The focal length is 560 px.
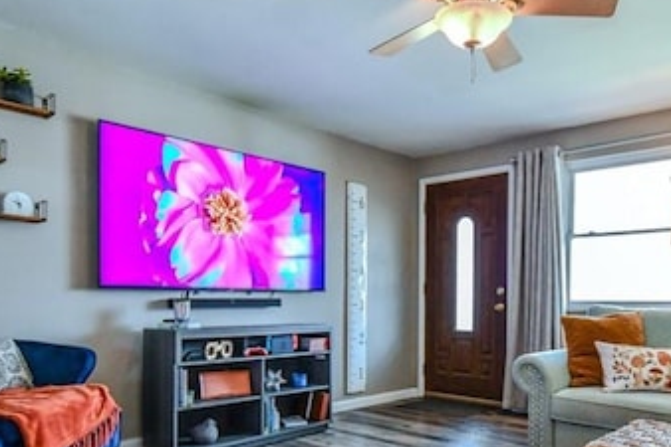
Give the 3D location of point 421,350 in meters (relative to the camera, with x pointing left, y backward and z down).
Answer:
(-0.88, -5.45, 1.29)

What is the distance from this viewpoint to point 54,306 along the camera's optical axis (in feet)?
11.4

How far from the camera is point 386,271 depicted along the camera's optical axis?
532 centimetres

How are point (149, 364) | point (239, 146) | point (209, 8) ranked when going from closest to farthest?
point (209, 8)
point (149, 364)
point (239, 146)

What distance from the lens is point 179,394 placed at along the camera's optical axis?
11.2ft

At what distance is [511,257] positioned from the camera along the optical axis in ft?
15.3

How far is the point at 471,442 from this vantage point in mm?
3541

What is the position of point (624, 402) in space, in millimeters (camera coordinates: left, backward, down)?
(-1485, -2567, 913)

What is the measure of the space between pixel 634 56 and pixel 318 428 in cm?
323

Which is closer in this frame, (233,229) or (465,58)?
(465,58)

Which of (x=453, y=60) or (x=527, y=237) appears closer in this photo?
(x=453, y=60)

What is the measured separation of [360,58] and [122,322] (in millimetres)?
2187

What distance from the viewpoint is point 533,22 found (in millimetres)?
2899

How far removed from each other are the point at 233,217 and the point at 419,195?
7.22 feet

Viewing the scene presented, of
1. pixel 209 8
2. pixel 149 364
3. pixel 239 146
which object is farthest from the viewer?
pixel 239 146

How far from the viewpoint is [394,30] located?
3123 millimetres

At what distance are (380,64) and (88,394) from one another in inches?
95.5

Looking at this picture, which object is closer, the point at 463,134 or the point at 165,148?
the point at 165,148

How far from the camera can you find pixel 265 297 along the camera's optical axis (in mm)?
4368

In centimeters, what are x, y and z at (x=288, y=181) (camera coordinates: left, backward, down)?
(33, -453, -30)

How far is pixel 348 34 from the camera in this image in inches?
126

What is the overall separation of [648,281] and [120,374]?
3810 millimetres

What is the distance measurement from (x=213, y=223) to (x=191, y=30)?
1.27 meters
